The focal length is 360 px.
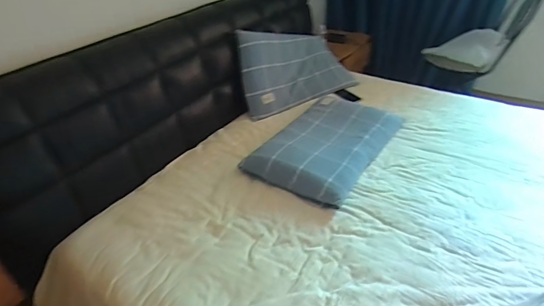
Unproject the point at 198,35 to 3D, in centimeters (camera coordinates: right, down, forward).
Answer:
(-31.0, -49.8, 152.9)

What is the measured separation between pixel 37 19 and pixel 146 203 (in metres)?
0.650

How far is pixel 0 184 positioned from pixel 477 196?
4.873 feet

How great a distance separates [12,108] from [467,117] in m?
1.680

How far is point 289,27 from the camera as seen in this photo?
1957 mm

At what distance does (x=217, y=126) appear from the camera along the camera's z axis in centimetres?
163.1

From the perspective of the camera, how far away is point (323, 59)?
75.84 inches

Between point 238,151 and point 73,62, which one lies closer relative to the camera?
point 73,62

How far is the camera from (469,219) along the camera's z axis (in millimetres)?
1152

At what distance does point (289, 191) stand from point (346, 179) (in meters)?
0.204

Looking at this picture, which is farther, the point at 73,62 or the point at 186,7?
the point at 186,7

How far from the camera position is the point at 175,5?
1.420m

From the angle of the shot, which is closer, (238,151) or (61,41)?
(61,41)

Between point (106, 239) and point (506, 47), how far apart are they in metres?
2.261

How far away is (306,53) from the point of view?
6.083ft

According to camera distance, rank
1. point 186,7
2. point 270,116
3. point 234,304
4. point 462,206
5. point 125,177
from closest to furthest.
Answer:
point 234,304 < point 462,206 < point 125,177 < point 186,7 < point 270,116

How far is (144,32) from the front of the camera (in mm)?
1321

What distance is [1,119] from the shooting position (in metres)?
1.002

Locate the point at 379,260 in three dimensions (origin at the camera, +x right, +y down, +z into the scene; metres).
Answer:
(0.313, 0.313, 1.054)

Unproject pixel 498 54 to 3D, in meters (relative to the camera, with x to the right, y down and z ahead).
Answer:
(1.312, -0.571, 2.096)

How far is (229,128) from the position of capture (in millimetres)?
1630

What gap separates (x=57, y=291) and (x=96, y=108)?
585 mm

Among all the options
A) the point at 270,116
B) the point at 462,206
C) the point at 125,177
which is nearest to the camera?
the point at 462,206
